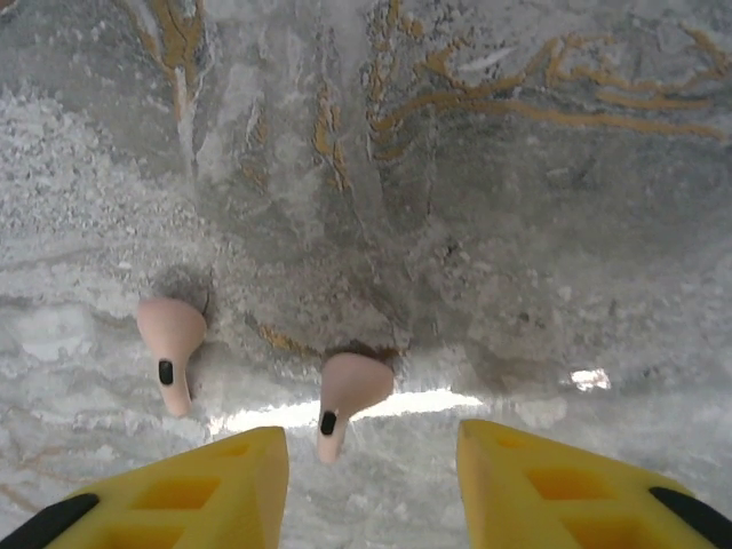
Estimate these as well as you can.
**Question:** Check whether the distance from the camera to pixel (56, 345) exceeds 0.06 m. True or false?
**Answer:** true

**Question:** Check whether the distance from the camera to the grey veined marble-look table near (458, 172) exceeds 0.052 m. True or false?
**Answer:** true

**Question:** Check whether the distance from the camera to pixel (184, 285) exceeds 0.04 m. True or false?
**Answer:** true

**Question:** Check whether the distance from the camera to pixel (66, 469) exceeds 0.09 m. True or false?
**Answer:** true

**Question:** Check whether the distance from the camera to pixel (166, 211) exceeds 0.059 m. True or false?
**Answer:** true

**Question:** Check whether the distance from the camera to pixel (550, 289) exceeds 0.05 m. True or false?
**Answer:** true

